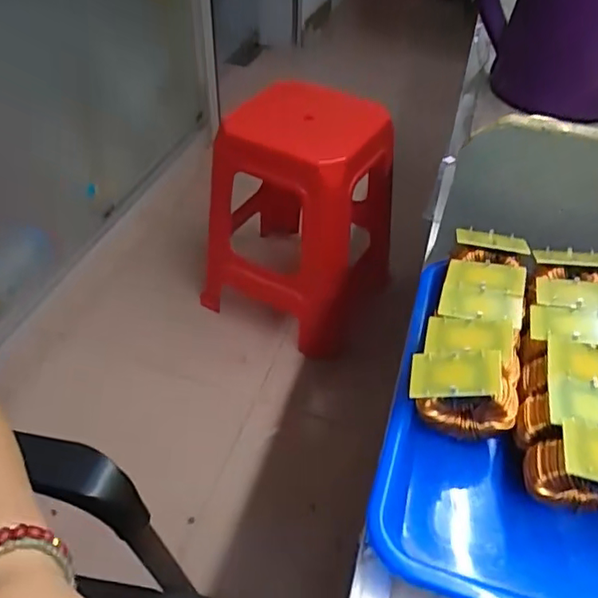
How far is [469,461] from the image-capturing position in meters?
0.353

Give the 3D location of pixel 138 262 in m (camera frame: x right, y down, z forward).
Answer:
(-0.391, -0.088, 1.352)

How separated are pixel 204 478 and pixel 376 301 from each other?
0.547 metres

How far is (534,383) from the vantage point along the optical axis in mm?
337

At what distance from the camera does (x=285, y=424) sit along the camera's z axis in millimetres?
1208

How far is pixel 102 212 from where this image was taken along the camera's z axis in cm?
133.0

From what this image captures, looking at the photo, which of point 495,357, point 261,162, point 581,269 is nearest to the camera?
point 495,357

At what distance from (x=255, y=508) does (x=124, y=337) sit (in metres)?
0.486

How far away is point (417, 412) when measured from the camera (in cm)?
33.5

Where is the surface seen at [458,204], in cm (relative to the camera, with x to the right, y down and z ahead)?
(13.0, -7.7, 45.3)

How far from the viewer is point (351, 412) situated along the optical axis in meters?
1.177

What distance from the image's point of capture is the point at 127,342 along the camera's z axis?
126.2cm

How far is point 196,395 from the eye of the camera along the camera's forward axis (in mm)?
1184

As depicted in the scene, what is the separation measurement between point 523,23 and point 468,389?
0.571 meters

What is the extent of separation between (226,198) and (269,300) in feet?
0.819

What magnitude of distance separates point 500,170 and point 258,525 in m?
0.860

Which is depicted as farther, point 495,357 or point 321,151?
point 321,151

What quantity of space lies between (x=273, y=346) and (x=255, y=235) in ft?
1.193

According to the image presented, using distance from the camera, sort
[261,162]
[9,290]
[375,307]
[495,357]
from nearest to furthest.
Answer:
[495,357] < [261,162] < [9,290] < [375,307]

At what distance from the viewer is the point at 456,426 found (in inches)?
13.34

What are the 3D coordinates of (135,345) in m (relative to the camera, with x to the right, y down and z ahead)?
(-0.368, 0.105, 1.254)

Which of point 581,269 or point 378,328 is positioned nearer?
point 581,269
